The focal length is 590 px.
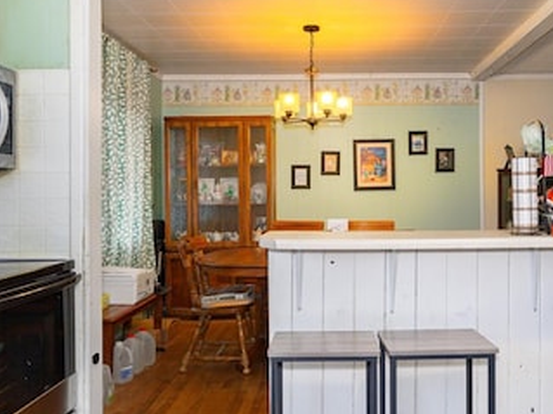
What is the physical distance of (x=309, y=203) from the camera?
603 cm

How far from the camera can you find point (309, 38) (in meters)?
4.54

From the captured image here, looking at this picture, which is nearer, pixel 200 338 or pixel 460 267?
pixel 460 267

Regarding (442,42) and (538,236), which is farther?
(442,42)

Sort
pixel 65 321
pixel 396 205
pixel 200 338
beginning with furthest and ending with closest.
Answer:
1. pixel 396 205
2. pixel 200 338
3. pixel 65 321

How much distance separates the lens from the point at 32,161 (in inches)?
95.3

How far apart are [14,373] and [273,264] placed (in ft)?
3.28

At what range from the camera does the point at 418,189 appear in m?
5.99

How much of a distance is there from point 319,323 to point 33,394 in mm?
1078

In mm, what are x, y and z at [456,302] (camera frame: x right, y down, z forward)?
(743, 390, 2424)

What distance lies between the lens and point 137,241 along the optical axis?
4.89 m

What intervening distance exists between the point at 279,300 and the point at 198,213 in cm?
356

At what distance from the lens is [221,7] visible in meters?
3.80

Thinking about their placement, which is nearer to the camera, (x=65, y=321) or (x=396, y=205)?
(x=65, y=321)

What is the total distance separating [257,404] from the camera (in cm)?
338

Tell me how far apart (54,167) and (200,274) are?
1.81m

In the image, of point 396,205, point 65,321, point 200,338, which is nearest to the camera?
point 65,321

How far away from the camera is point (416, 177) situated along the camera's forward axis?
600 cm

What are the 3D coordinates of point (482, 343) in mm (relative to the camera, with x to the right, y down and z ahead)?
(722, 476, 2063)

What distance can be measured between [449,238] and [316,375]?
2.55 feet

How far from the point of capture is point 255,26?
4242 mm

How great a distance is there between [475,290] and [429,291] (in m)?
0.19

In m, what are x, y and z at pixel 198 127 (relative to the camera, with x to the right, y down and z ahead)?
(-0.76, -0.79, 5.85)
